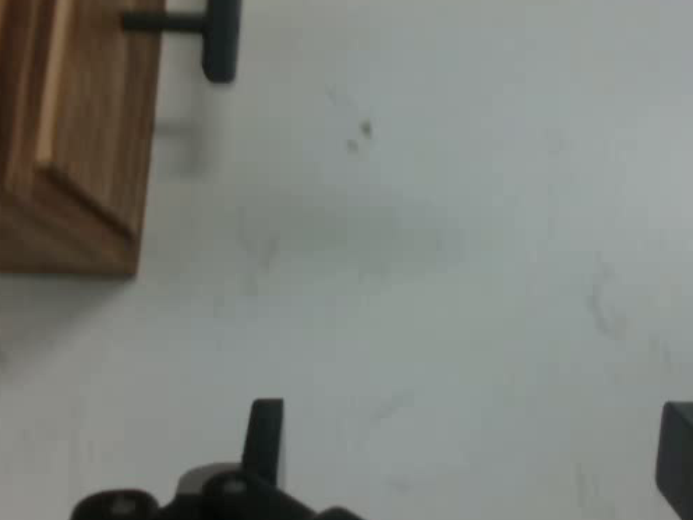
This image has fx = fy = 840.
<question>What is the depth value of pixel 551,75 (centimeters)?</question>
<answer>Depth: 43.5 cm.</answer>
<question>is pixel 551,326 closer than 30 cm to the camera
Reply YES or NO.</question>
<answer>NO.</answer>
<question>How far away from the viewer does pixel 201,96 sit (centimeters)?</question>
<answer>Close to 45.3 cm.</answer>
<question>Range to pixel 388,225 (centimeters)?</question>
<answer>That's 42.5 cm.</answer>
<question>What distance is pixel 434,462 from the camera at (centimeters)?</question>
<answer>That's 39.6 cm.</answer>
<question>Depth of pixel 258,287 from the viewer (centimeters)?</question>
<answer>Depth: 42.5 cm.</answer>
